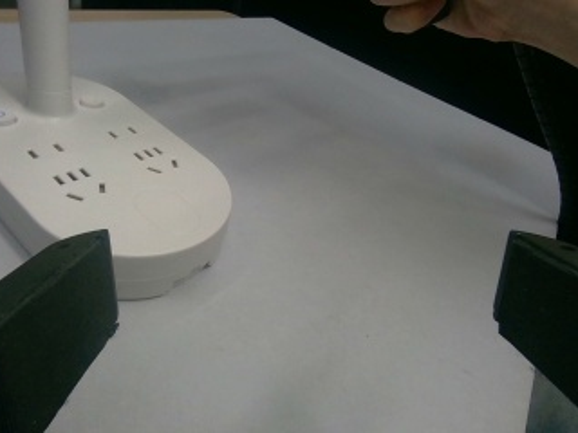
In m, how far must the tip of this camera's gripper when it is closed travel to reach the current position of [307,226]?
0.145

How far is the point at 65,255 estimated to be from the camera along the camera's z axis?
71 millimetres

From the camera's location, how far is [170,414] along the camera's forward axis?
0.475ft

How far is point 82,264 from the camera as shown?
0.072 meters

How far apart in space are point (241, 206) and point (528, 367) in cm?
18.8

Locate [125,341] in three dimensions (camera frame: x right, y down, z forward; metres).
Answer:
(-0.069, 0.053, 0.160)

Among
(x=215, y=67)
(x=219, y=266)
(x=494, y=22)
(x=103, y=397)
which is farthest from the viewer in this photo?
(x=215, y=67)

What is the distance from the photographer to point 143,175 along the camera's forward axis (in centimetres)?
19.9

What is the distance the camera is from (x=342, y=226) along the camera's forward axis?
0.270 m

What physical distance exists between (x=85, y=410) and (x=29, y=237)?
0.079 metres

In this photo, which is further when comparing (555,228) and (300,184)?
(555,228)

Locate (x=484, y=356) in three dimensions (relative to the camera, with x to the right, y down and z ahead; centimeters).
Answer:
(10.6, 7.6, 21.7)

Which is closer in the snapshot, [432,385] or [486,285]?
[432,385]

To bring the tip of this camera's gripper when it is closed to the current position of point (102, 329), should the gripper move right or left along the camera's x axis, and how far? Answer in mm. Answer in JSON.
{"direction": "left", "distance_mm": 42}

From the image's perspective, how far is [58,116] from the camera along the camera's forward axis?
21.4 cm

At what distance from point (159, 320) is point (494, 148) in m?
0.449

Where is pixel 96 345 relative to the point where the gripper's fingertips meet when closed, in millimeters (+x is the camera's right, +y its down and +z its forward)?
(-42, 18, -38)

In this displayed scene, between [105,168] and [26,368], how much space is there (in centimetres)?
15.4

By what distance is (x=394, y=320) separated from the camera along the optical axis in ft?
0.715

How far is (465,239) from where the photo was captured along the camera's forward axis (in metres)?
0.304

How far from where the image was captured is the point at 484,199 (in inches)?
14.47

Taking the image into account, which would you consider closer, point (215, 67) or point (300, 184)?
point (300, 184)

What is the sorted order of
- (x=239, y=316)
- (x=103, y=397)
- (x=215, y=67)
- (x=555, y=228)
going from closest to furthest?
1. (x=103, y=397)
2. (x=239, y=316)
3. (x=555, y=228)
4. (x=215, y=67)

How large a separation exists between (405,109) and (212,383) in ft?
1.417

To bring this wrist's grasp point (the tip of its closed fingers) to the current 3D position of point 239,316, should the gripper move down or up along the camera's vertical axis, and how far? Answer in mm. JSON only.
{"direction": "down", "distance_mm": 41}

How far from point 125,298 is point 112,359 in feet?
0.095

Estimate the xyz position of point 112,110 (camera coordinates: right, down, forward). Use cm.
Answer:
(-11.0, -6.6, 23.9)
